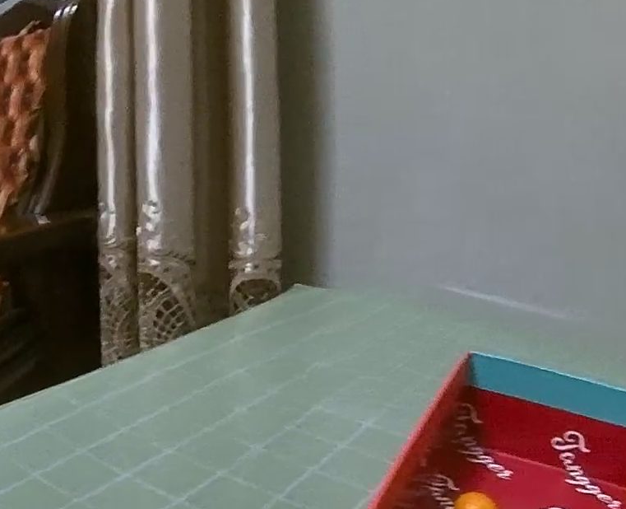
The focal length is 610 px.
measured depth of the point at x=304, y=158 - 74.9 cm
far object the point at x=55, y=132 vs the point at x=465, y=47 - the point at x=55, y=132
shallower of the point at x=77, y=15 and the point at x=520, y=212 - the point at x=520, y=212
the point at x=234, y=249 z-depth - 71.1 cm
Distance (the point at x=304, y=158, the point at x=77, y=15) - 35.2 cm
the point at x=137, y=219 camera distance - 67.2 cm
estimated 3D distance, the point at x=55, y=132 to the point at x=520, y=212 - 57.1 cm
